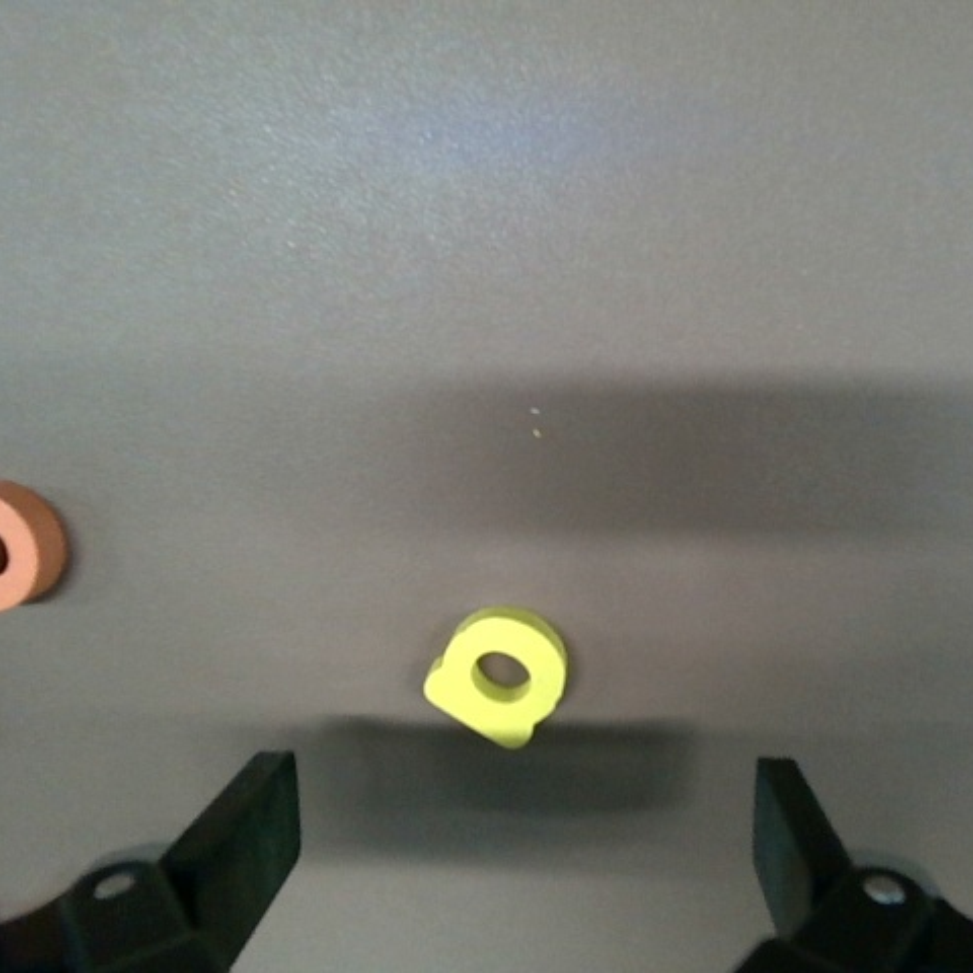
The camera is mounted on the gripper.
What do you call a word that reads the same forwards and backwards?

A palindrome

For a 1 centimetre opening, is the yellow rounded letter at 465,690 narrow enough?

No.

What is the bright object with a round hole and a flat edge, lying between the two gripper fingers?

It looks like a chunky toy letter, possibly a lowercase a.

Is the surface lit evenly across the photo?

No, there is a soft bluish glare near the top and darker shadow bands lower down.

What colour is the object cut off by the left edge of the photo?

It is a brownish orange.

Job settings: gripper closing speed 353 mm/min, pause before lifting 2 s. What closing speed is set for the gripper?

The gripper closing speed is set to 353 mm/min.

